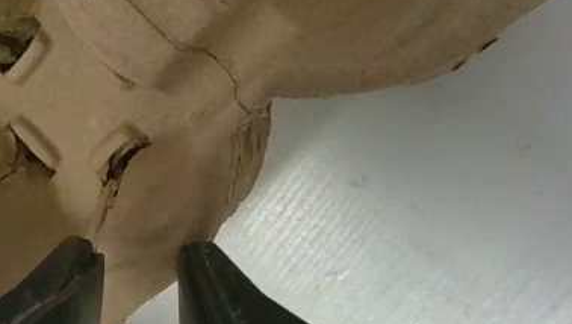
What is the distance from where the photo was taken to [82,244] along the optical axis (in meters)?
0.13

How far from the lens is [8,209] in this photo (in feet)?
0.60

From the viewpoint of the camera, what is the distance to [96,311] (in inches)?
5.12

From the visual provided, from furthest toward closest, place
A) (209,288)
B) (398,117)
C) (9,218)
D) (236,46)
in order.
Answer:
(398,117) → (9,218) → (236,46) → (209,288)

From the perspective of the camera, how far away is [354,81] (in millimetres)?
137

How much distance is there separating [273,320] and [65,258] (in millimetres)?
47

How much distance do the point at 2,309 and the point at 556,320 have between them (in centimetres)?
16.4

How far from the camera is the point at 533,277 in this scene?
203mm

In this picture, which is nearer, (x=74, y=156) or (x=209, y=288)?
(x=209, y=288)

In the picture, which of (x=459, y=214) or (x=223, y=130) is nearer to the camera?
(x=223, y=130)

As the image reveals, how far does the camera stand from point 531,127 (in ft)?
0.64

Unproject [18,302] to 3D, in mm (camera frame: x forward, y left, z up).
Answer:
(95, 41, -22)

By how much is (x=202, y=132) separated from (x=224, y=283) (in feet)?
0.15

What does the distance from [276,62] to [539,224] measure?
0.10 metres

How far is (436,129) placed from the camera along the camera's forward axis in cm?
20.1

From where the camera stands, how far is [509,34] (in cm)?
19.1

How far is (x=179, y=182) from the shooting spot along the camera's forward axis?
148 mm

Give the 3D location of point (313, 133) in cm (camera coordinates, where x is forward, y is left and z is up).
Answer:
(21.1, -0.8, 0.9)

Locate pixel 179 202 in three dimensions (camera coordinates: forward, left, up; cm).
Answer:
(14.9, 2.4, -0.9)

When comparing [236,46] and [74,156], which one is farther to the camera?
[74,156]

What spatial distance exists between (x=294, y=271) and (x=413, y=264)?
0.04 m

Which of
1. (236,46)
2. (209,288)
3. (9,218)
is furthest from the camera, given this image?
(9,218)

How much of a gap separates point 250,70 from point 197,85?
0.01m
